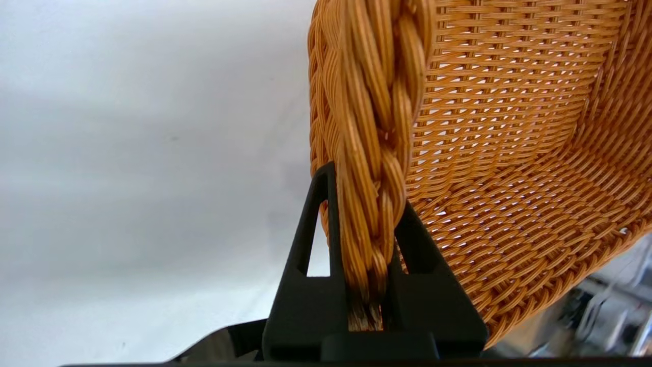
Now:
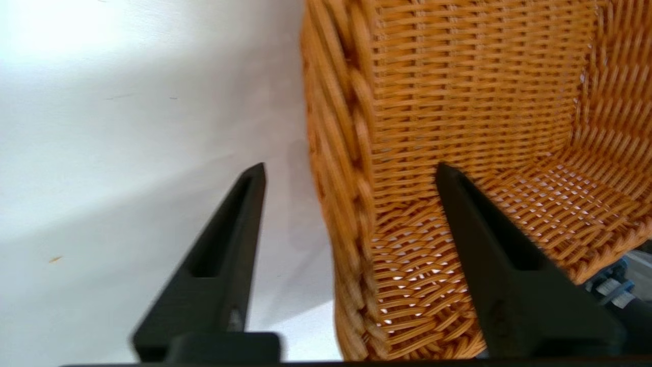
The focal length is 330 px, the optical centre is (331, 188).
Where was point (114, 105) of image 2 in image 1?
[230, 66]
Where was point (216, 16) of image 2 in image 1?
[293, 44]
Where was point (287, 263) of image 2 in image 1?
[276, 205]
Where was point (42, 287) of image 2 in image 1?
[145, 154]
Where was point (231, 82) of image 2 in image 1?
[287, 78]
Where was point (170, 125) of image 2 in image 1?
[251, 88]
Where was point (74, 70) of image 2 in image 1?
[222, 41]
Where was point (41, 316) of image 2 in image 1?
[134, 174]
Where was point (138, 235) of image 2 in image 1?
[208, 145]
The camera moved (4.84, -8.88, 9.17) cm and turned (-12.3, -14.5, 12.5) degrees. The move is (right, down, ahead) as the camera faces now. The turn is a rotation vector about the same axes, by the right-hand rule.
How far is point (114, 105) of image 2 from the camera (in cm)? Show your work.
Same point in image 1: (230, 66)
Lens distortion: small
Without the rotation = (230, 66) rotated by (12.3, 14.5, -12.5) degrees = (278, 5)
Parallax in x = 278 - 114 = 164 px
Pixels from centre = 278 - 331 = -53 px
Depth = (focal length * move right - pixels from centre * move ahead) / parallax = (330 * 4.84 - (-53) * 9.17) / 164 = (1597.2 - (-486.01)) / 164 = 2083.21 / 164 = 12.7 cm
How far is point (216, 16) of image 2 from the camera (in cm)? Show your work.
Same point in image 1: (293, 44)
Lens distortion: small
Without the rotation = (293, 44) rotated by (12.3, 14.5, -12.5) degrees = (335, -44)
Parallax in x = 335 - 216 = 119 px
Pixels from centre = 335 - 331 = 4 px
Depth = (focal length * move right - pixels from centre * move ahead) / parallax = (330 * 4.84 - 4 * 9.17) / 119 = (1597.2 - 36.68) / 119 = 1560.52 / 119 = 13.1 cm
